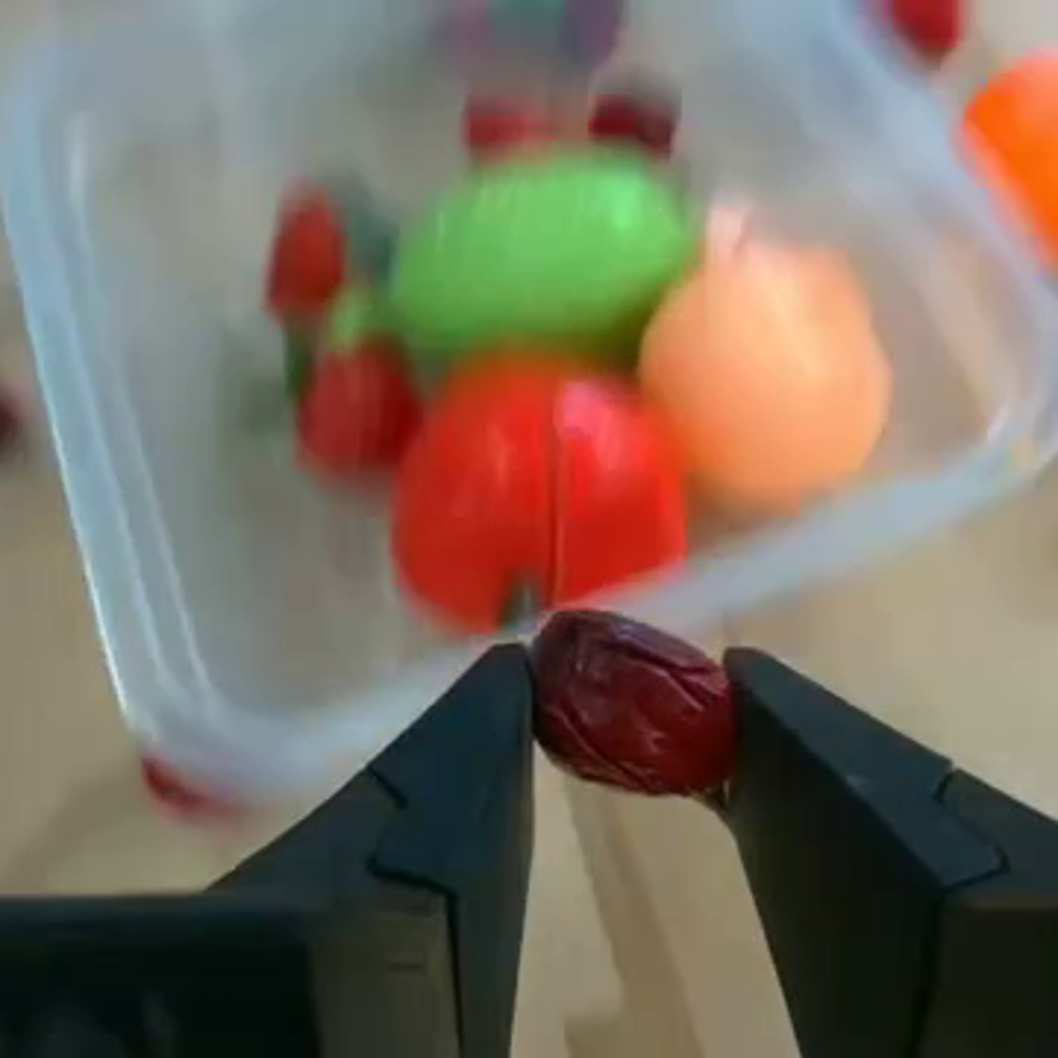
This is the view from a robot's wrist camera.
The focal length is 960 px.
* **the berry at pixel (307, 274) overall length (centimeters):** 3.0
* **est. distance the berry at pixel (307, 274) to the tupperware at pixel (195, 104) (centimeters):** 10.2
* **sensor-to-berry at pixel (307, 274) distance (centimeters):** 22.2
